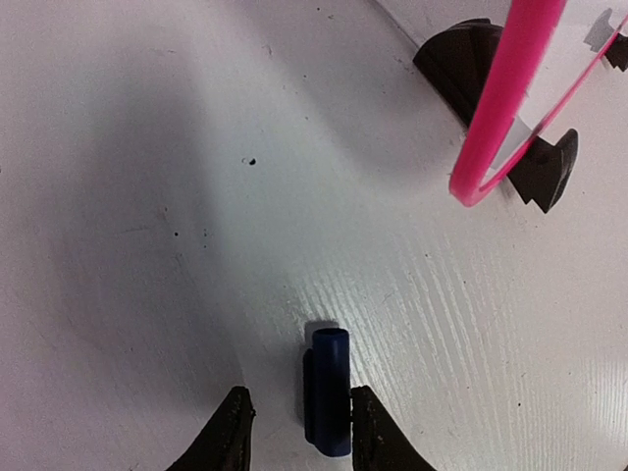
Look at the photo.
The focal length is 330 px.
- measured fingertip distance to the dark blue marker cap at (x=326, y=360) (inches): 0.6
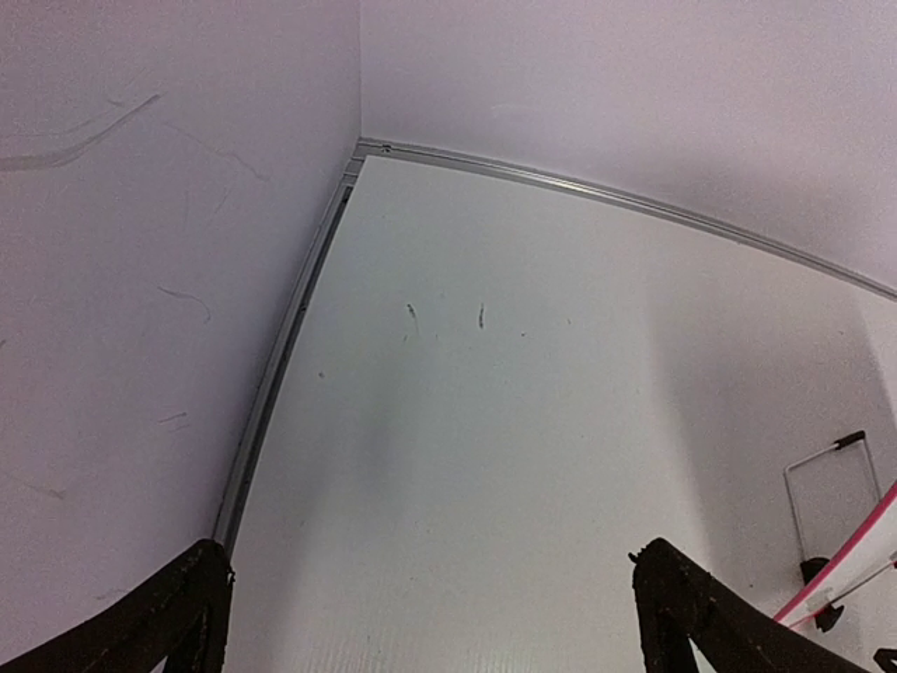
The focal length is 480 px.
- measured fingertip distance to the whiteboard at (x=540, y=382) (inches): 12.5
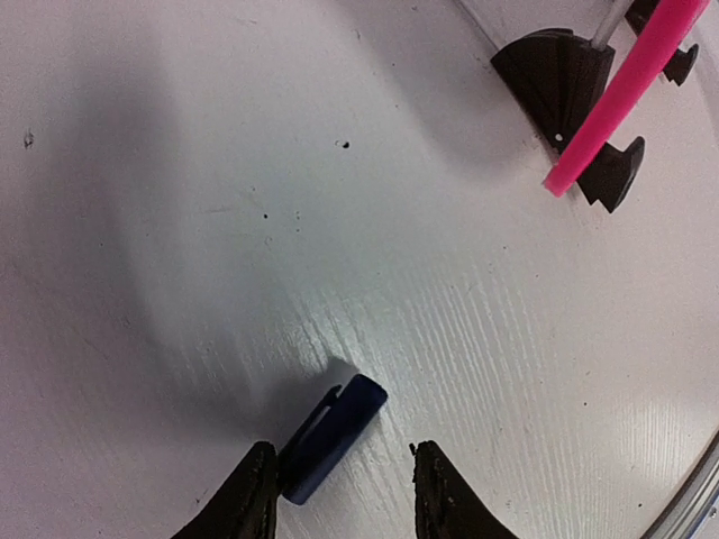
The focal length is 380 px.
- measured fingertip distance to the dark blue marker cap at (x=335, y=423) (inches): 0.5
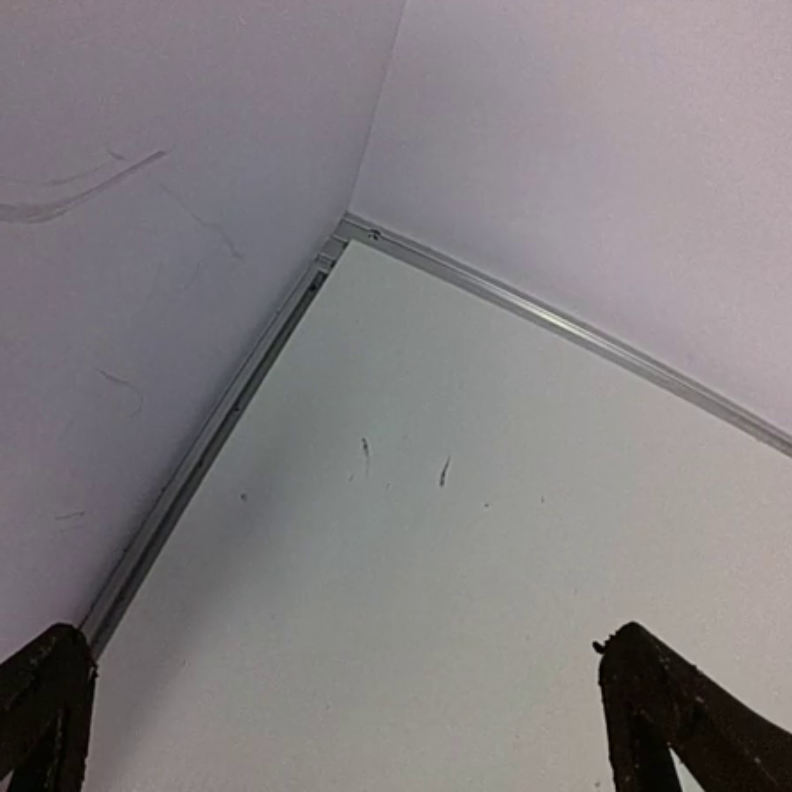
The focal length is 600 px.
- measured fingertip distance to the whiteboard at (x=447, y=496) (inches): 13.7
